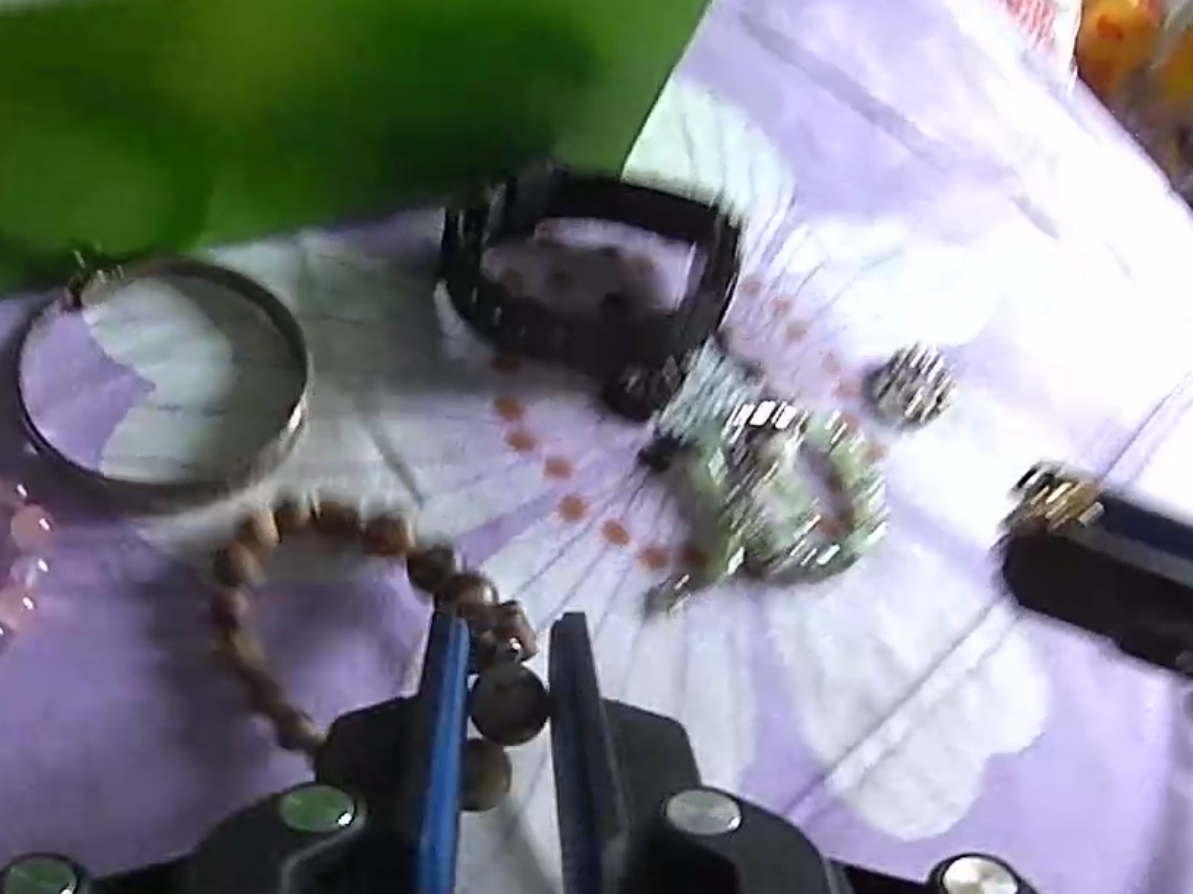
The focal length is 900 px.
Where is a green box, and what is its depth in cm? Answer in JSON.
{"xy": [409, 5], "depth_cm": 15.4}
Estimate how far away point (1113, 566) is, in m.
0.126
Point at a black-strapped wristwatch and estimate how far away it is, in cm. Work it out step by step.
Position in the image: (636, 356)
Edges: (473, 202), (713, 335)
Size in the image = √((713 − 473)² + (335 − 202)²) = 274 px
Real size ≈ 6.1 cm
Distance from the camera = focal length × real size / size in the image = 900 × 6.1 / 274 = 20.0 cm
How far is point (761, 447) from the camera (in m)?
0.204
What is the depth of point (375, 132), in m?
0.181
